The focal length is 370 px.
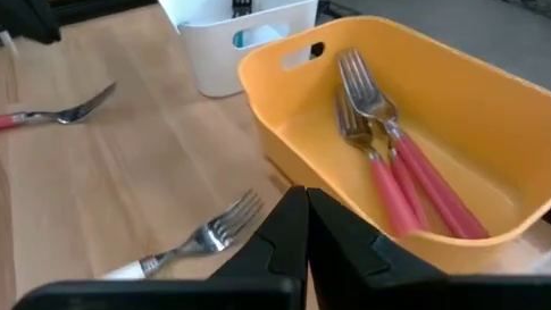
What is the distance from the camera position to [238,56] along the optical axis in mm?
335

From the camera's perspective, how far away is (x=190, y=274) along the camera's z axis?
234 millimetres

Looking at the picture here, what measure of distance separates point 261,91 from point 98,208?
151 mm

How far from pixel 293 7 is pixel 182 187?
186 mm

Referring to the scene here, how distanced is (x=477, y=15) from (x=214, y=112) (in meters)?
2.648

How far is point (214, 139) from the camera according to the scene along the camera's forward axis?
12.78 inches

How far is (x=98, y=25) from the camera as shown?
50.3 centimetres

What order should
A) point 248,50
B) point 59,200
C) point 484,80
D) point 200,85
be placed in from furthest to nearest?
point 200,85 > point 248,50 > point 59,200 > point 484,80

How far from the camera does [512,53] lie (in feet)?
6.718

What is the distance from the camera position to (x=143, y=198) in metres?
0.279

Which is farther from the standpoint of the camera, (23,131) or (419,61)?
(23,131)

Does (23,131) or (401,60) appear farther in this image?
(23,131)

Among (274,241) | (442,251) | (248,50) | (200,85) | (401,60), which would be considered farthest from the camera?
(200,85)

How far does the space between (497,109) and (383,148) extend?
0.083 m

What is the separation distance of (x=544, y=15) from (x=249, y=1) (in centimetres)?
274.2

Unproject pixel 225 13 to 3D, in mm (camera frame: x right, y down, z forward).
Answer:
(-67, -190, 483)

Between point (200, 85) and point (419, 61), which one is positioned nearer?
point (419, 61)

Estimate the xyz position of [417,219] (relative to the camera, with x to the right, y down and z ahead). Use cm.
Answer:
(8.9, 4.0, 23.2)

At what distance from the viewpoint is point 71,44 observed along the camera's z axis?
465 mm

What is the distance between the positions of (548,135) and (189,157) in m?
0.256

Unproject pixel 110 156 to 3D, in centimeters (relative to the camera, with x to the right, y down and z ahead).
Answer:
(-14.0, 0.1, 31.3)

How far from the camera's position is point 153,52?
0.441m

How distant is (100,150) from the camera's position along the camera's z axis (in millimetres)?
320
